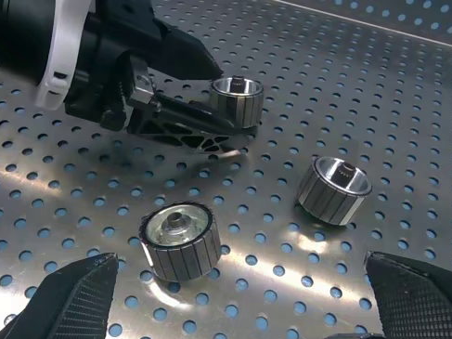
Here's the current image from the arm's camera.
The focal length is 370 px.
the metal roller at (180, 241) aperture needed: 0.04 meters.
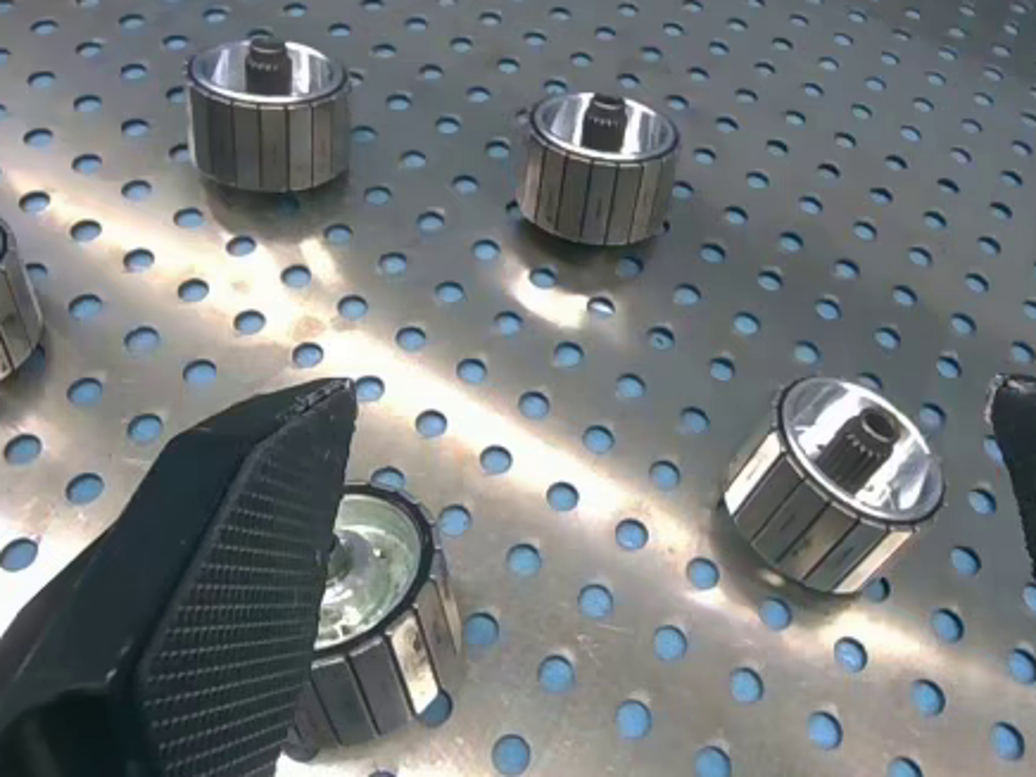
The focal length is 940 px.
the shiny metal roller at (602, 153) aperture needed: 0.04 meters.
